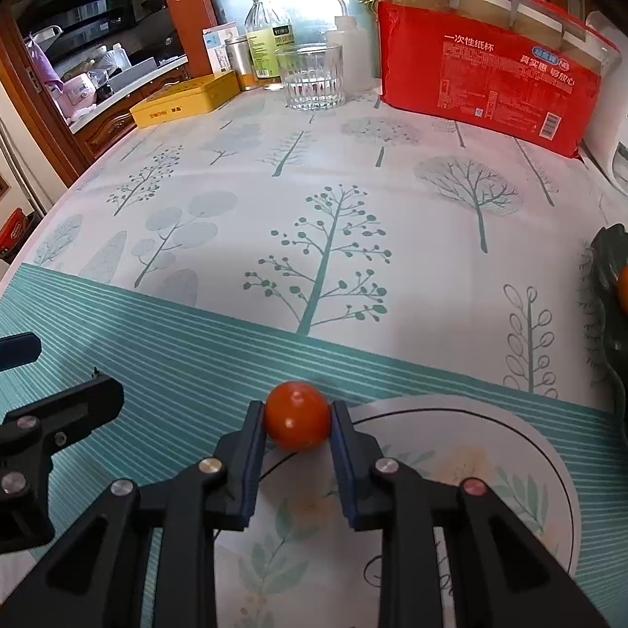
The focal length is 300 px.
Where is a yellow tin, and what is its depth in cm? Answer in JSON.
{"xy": [183, 102], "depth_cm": 33.4}
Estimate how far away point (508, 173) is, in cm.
19.6
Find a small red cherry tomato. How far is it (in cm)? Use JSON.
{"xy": [297, 415], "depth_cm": 10.9}
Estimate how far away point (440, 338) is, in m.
0.138
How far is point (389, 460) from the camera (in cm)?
7.8
